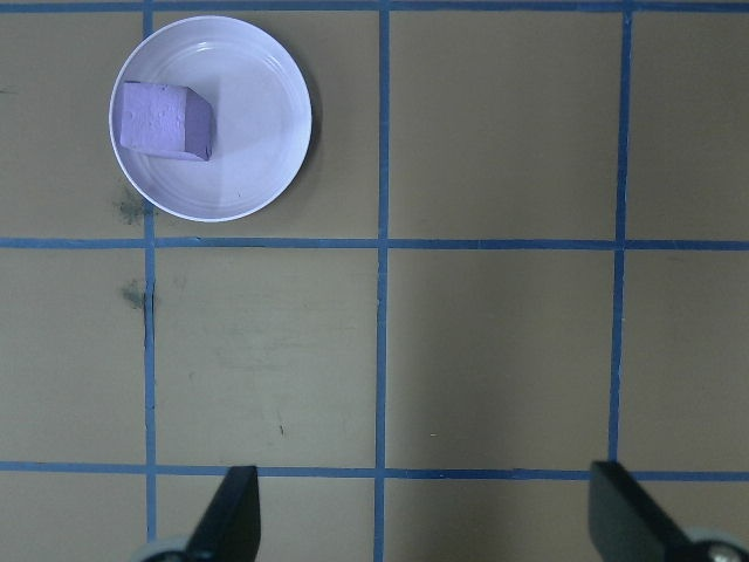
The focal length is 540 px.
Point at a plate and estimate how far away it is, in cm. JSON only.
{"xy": [222, 57], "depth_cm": 54.4}
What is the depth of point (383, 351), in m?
0.556
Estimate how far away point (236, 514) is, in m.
0.123
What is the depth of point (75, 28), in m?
0.550
